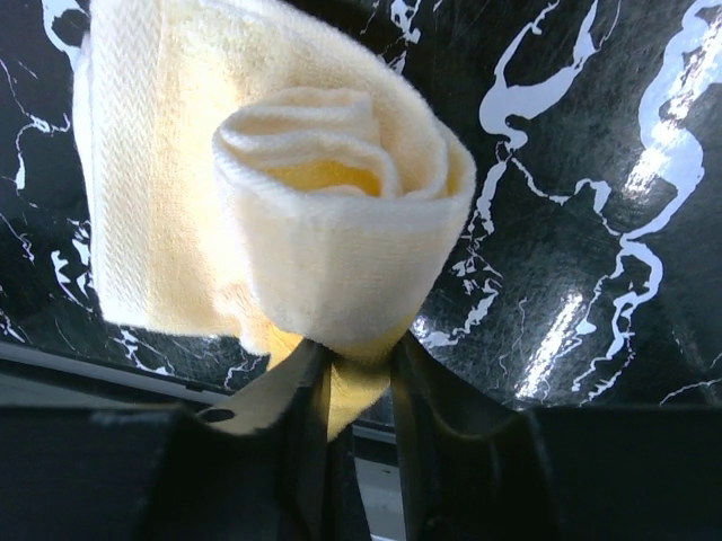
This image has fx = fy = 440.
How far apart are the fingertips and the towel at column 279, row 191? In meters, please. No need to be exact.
0.07
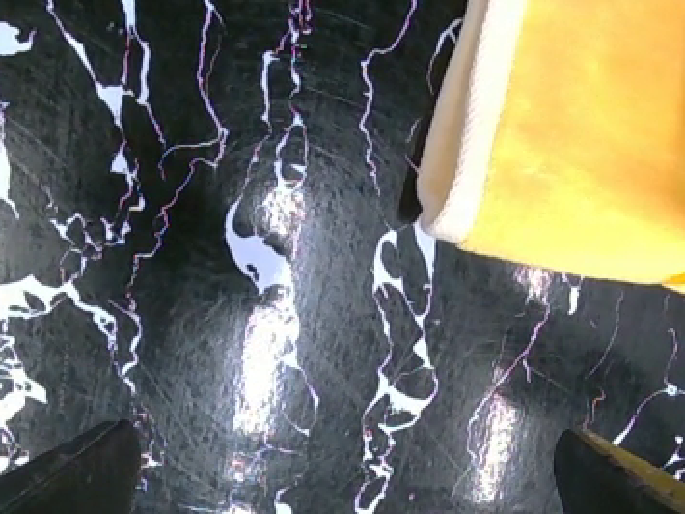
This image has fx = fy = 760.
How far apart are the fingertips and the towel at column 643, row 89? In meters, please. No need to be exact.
0.20
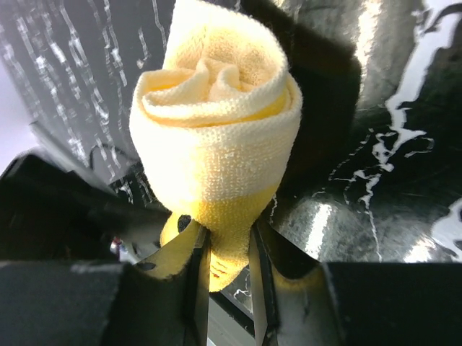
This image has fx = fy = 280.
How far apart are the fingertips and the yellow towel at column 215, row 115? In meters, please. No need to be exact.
0.08
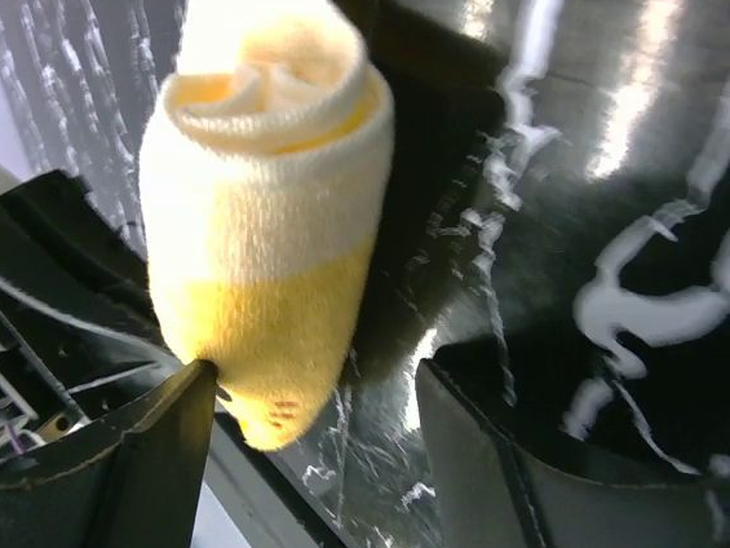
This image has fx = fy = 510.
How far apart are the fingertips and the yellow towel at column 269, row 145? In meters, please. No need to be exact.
0.07
